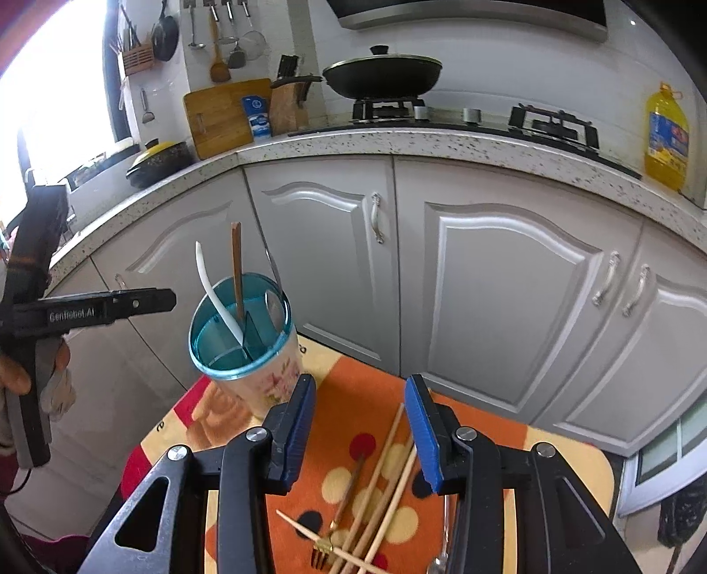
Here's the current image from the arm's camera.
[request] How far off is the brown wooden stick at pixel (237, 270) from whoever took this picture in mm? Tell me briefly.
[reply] Its depth is about 284 mm.
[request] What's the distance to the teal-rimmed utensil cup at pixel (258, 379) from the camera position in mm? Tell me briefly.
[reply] 240 mm, roughly.
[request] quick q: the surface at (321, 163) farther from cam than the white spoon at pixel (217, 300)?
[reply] Yep.
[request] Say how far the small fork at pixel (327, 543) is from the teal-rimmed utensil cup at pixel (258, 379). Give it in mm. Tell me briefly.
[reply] Straight line: 181 mm.
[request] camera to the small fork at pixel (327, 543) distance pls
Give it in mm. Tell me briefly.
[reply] Around 194 mm.
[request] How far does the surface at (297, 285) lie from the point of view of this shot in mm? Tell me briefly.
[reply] About 854 mm.
